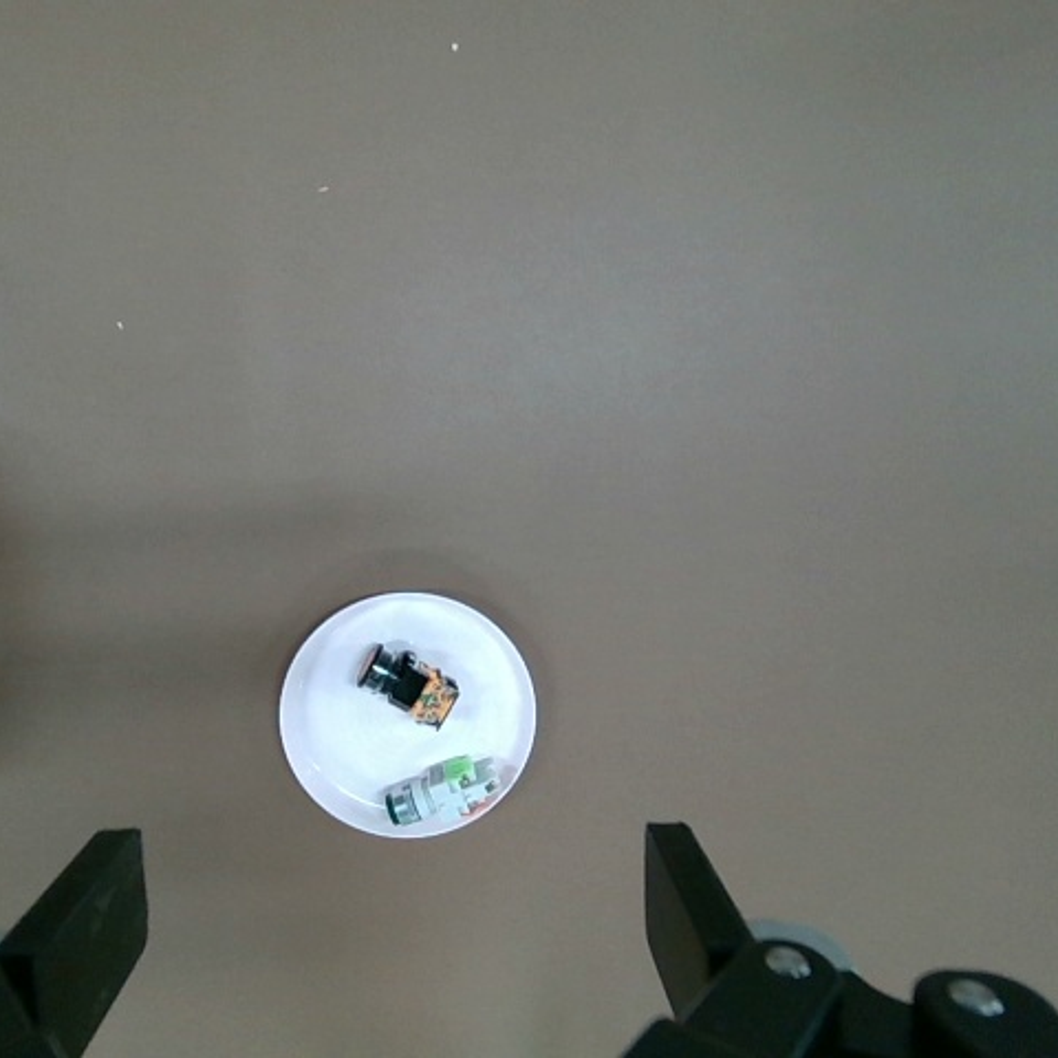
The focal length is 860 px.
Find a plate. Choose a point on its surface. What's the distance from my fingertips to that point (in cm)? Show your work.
Where the fingertips would meet: at (393, 842), depth ≈ 16.4 cm
Plate: at (349, 743), depth ≈ 62.9 cm
Ahead = object depth - fingertip depth = 62.9 - 16.4 = 46.5 cm
Right of the fingertips ≈ -6.3 cm
Down from the fingertips ≈ 9.6 cm
Total distance = √(ahead² + right² + down²) = √(46.5² + (-6.3)² + 9.6²) = 47.9 cm
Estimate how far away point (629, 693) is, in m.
0.638
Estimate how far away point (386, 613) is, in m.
0.615
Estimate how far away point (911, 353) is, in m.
0.612
